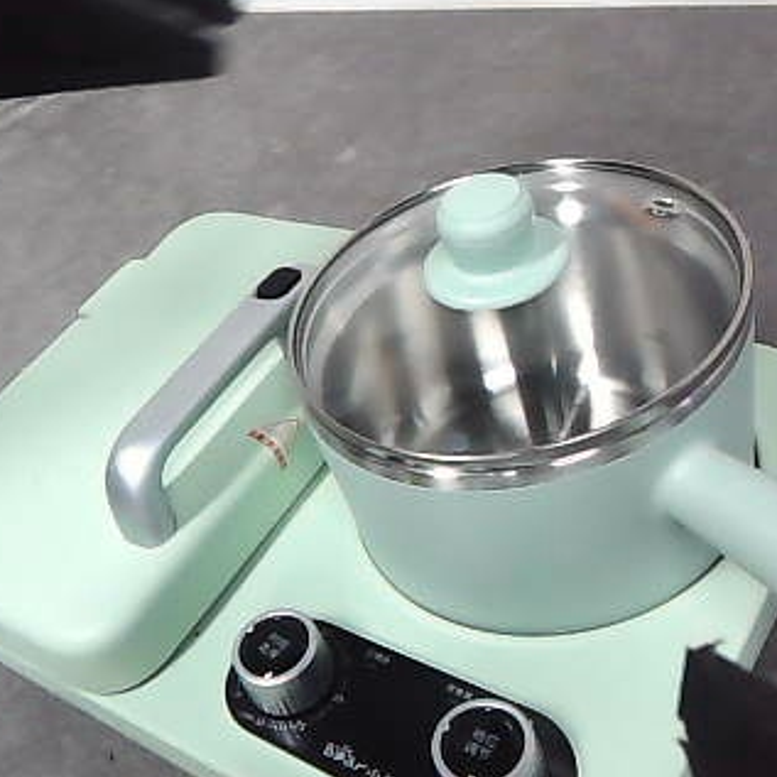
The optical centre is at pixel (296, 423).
so where's the lid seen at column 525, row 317 relative to the camera? x, y, z please, in cm, axes x right, y down, z forward. (7.7, -3.6, 37.1)
